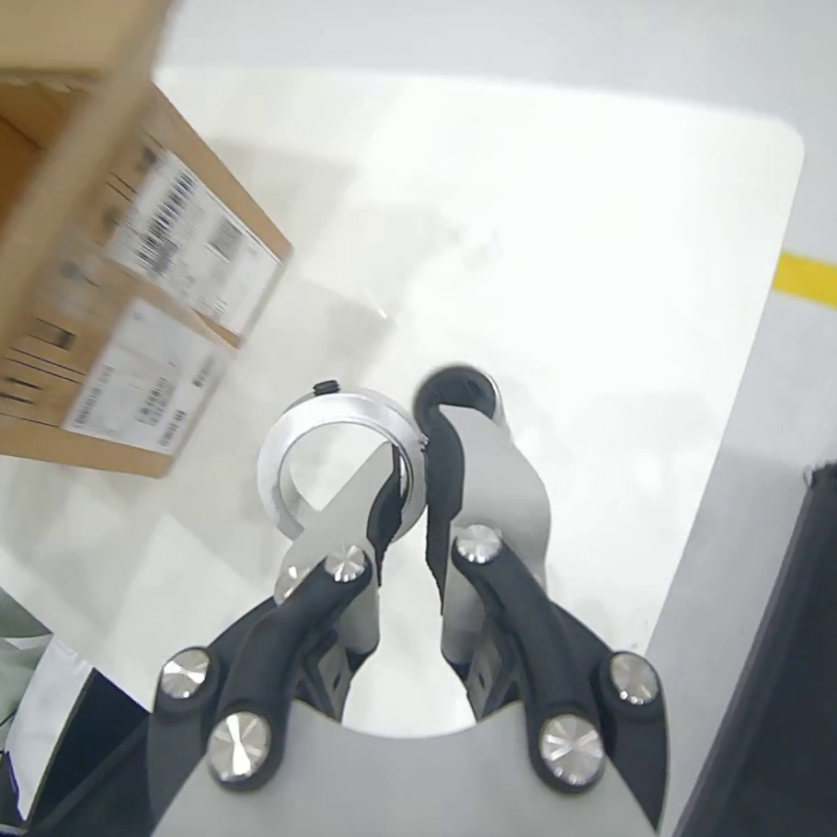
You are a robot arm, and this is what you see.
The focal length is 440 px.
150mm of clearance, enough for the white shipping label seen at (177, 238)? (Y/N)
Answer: Y
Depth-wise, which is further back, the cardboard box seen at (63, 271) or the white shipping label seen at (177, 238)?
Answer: The white shipping label, I'd say.
